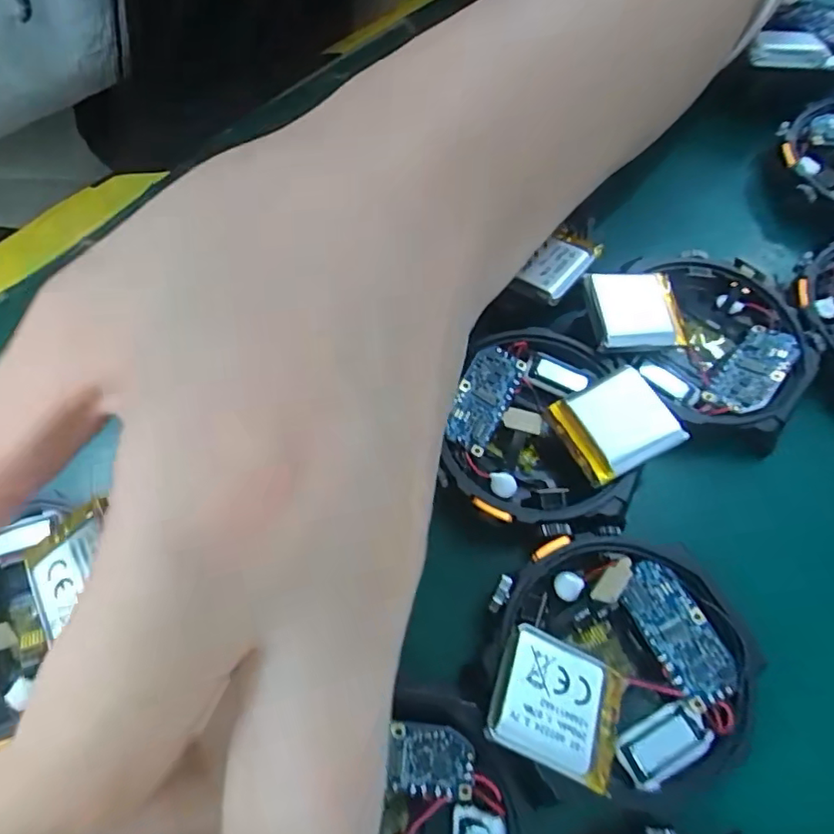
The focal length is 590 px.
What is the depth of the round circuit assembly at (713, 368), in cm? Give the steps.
Edges: (749, 265), (749, 448)
Actual size: about 4.7 cm
Apparent size = 448 - 265 = 183 px
Depth = focal length * actual size / apparent size = 590 * 4.7 / 183 = 15.2 cm
